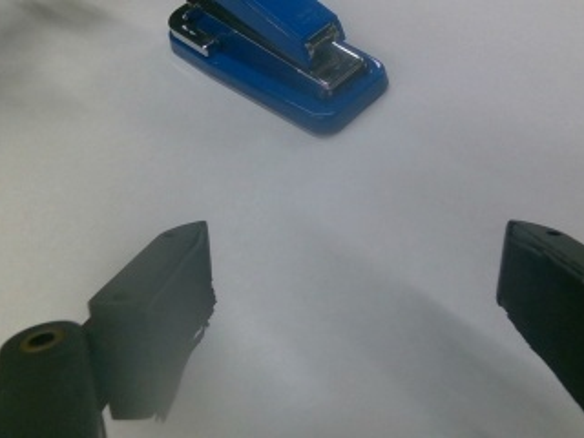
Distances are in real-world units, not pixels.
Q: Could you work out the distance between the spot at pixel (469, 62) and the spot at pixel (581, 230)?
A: 10.0 centimeters.
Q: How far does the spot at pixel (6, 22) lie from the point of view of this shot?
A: 29.8 centimeters.
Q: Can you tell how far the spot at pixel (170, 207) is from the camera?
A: 17.7 centimeters.
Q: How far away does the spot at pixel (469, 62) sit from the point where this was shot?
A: 19.1 centimeters.
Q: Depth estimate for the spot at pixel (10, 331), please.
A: 15.9 centimeters.
